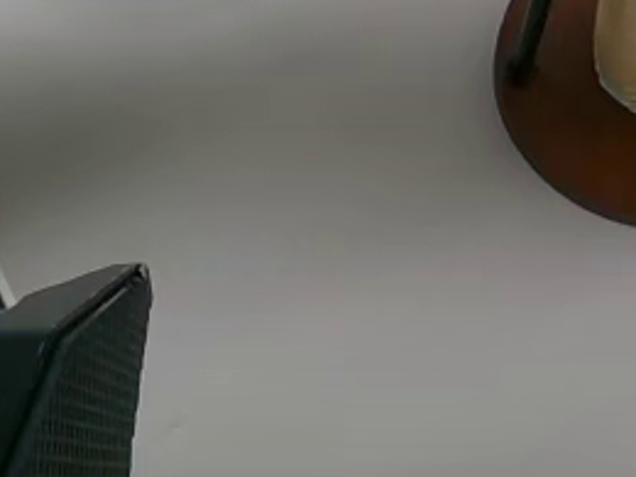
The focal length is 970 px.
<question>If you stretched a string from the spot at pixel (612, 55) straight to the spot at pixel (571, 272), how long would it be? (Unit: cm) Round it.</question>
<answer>Just about 7 cm.</answer>
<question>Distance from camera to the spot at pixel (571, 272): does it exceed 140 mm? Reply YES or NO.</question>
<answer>YES</answer>
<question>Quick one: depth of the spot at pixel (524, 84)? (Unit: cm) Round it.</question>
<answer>32 cm or so.</answer>
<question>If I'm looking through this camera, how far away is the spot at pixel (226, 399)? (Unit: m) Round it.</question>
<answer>Looks like 0.31 m.</answer>
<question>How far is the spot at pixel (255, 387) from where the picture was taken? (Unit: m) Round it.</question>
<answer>0.31 m, roughly.</answer>
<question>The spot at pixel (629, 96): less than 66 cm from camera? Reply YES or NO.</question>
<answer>YES</answer>
